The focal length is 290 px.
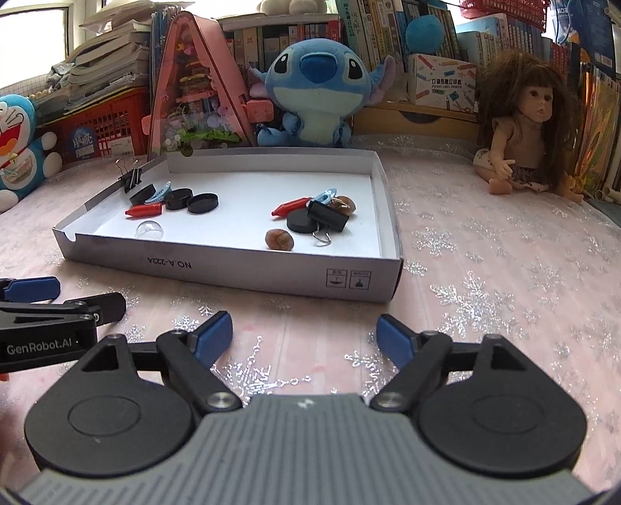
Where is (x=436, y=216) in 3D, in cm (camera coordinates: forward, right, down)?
(27.7, 13.4, -3.1)

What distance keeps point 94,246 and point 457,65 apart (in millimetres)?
578

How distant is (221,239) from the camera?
24.3 cm

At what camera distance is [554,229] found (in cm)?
25.8

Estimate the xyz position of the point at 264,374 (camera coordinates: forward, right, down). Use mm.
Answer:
(141, -22, 67)

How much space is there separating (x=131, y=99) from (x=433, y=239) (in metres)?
0.547

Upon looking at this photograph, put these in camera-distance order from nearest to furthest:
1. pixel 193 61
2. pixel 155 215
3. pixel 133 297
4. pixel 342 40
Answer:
pixel 133 297 < pixel 155 215 < pixel 193 61 < pixel 342 40

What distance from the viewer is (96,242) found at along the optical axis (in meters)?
0.189

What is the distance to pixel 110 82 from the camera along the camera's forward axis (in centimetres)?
38.9

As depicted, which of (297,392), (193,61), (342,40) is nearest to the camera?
(297,392)

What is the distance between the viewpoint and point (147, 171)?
0.344 meters

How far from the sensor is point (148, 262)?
190mm

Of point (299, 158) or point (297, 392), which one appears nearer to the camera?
point (297, 392)

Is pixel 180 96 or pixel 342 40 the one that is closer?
pixel 180 96

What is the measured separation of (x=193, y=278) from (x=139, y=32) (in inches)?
19.96

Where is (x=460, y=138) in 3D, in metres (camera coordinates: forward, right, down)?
(0.443, 0.279, -0.195)

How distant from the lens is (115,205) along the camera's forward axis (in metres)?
0.287

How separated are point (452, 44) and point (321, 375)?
598 millimetres

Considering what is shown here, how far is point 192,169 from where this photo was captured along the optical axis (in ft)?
1.272

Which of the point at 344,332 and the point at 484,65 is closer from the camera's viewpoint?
the point at 344,332

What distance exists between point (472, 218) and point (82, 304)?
343mm

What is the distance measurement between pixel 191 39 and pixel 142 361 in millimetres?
407

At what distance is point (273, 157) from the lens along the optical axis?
1.205 feet
